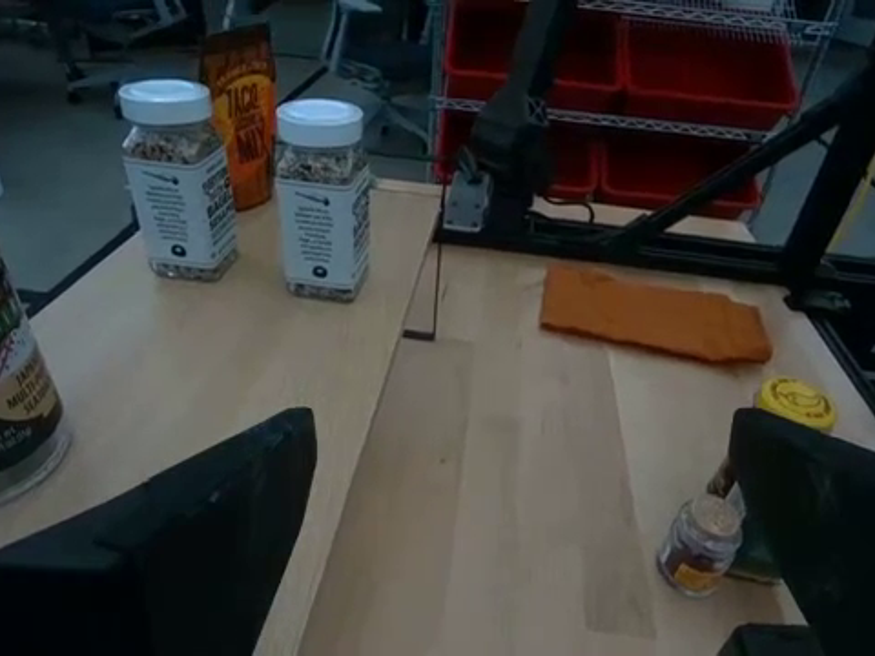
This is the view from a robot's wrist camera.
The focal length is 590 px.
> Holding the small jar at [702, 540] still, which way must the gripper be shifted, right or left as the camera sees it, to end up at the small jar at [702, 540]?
Right
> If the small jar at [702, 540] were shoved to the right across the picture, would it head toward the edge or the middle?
The edge
